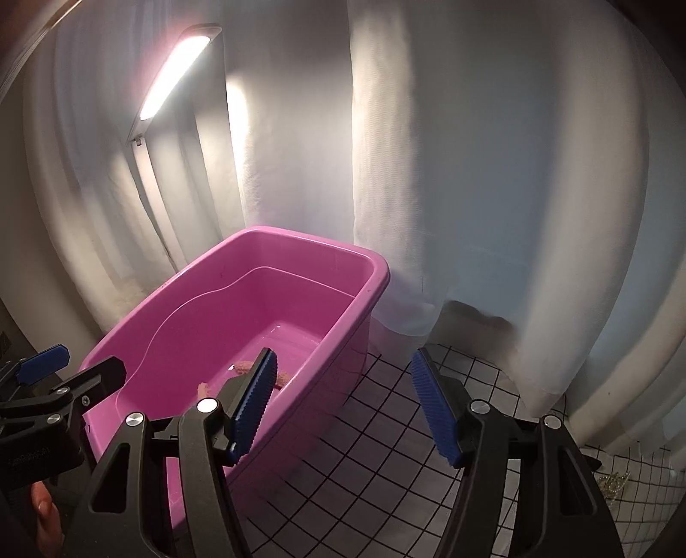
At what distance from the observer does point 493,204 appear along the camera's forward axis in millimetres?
254

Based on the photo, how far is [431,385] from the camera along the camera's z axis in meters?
0.091

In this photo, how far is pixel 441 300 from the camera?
0.309m

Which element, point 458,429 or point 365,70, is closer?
point 458,429

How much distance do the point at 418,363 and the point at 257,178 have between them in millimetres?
324

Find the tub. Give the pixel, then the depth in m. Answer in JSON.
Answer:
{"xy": [326, 253], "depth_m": 0.319}

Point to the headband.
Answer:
[245,367]

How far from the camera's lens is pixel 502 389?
32.9cm

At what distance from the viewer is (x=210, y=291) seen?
1.133ft

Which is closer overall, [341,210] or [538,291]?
[538,291]

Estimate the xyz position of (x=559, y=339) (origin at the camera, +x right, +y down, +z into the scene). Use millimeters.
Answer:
(232, 51, 211)

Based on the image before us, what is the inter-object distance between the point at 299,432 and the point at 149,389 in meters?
0.229

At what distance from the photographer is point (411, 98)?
16.8cm

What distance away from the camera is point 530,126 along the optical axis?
166 millimetres

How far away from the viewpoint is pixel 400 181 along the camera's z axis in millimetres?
224

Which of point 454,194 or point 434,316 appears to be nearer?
point 454,194

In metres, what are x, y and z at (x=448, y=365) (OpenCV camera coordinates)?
(0.162, 0.116, 0.379)

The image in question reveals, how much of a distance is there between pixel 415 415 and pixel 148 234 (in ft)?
1.880

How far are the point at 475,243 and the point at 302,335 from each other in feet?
0.996
